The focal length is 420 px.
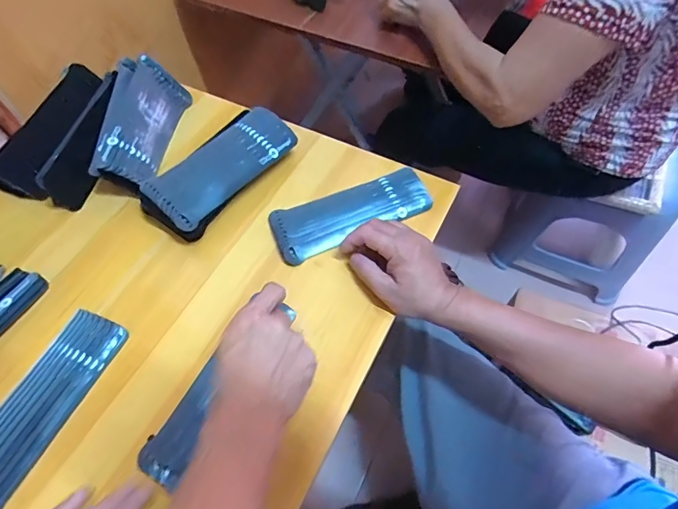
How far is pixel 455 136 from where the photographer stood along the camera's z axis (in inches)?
30.07

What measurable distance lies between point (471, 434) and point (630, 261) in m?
0.612

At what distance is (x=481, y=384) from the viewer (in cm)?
55.9

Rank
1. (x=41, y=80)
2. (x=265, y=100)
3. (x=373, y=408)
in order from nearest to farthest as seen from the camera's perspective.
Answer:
(x=41, y=80) → (x=373, y=408) → (x=265, y=100)

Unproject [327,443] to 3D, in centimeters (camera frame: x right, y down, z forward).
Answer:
(-1.2, 20.5, 45.4)

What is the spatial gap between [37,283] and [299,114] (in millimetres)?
665

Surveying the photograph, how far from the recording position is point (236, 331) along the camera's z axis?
1.152ft

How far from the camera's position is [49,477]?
0.400 meters

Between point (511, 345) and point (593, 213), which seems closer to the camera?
point (511, 345)

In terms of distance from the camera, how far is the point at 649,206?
747 mm

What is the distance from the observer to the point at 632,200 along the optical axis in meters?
0.754

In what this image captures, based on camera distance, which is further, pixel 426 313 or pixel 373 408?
pixel 373 408

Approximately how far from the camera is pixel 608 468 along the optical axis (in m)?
0.499

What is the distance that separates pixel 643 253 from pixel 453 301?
66.3 centimetres

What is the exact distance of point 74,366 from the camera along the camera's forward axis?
42.9 centimetres

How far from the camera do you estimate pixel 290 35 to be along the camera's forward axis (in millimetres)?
784

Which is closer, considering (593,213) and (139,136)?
(139,136)

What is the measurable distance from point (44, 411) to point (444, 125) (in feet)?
2.304

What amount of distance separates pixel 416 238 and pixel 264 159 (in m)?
0.224

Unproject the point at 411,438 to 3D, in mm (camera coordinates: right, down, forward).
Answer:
(94, 240, 549)

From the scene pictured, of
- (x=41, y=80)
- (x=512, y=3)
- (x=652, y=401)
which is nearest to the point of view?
(x=652, y=401)

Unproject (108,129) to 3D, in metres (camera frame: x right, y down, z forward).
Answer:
(-0.297, -0.161, 0.540)

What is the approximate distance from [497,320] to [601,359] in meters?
0.096
